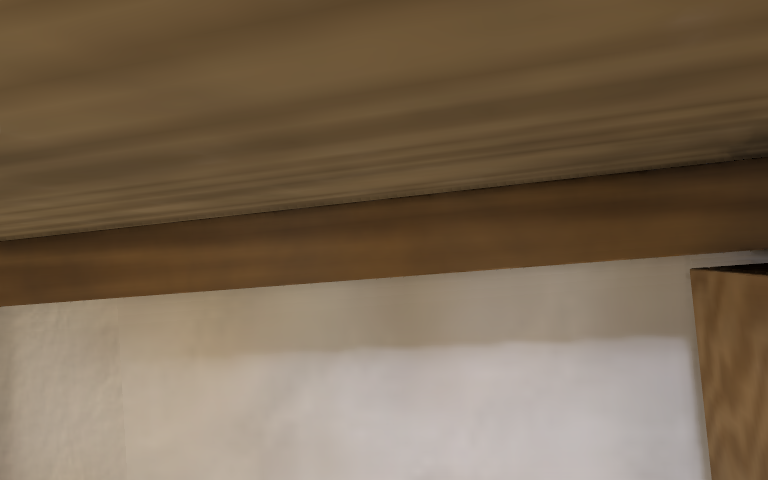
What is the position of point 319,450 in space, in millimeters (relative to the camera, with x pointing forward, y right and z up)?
(640, -74, -243)

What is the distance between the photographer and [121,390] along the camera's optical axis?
0.705 m

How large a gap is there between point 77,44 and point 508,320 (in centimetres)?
51.0

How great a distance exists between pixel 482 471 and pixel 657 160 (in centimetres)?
36.4

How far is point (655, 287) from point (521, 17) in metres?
0.477

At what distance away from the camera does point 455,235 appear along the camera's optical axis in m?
0.543

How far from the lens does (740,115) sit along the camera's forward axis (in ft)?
1.013

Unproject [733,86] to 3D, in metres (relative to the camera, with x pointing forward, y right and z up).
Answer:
(0.248, 0.157, 0.069)

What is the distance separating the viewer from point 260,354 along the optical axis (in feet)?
2.167

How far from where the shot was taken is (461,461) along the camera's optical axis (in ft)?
1.970

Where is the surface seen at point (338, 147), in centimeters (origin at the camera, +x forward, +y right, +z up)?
(30.8, -2.5, 5.1)

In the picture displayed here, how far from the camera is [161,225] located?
0.623 metres

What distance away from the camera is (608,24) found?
0.551 ft

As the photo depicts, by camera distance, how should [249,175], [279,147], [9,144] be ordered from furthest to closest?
[249,175] → [279,147] → [9,144]

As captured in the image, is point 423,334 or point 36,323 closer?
point 423,334

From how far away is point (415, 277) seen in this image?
24.32 inches

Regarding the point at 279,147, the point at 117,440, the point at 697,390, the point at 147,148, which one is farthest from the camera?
the point at 117,440

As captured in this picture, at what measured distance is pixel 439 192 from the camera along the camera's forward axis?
1.796ft

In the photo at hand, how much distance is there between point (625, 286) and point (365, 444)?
33.0 centimetres

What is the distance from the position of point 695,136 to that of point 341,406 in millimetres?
453

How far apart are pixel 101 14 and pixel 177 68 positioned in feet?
0.127

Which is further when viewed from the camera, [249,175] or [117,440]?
[117,440]

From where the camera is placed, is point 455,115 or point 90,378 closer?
point 455,115
